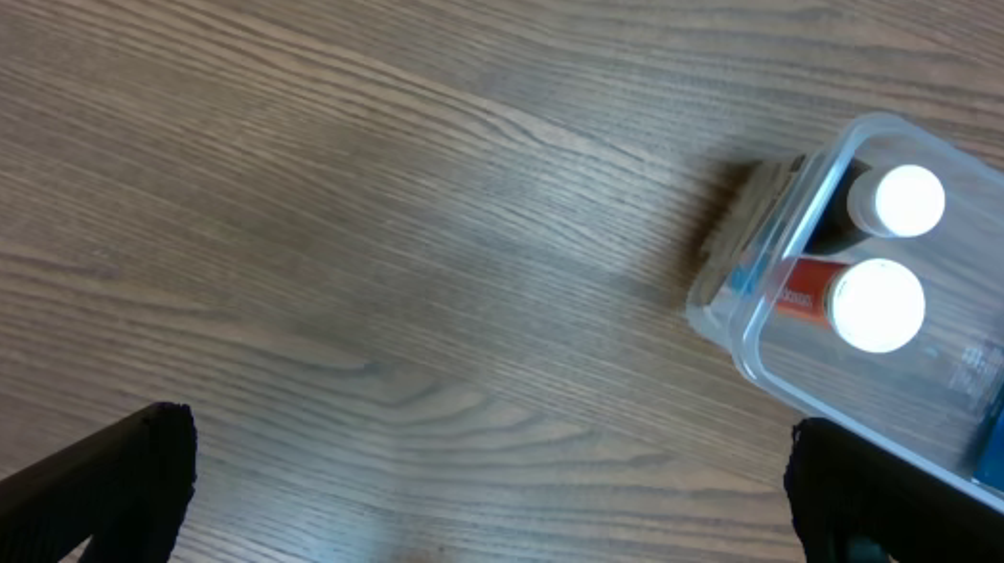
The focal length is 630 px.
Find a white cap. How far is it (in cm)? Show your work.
Pixel: (876, 295)
Edges: (826, 305), (924, 305)
Size in pixels = 924 - 826 = 98 px
Actual size ~ 3.5 cm
Distance = focal length * actual size / size in pixels = 630 * 3.5 / 98 = 22.5 cm
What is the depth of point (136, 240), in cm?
34.3
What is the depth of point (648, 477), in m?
0.363
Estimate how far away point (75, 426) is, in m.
0.342
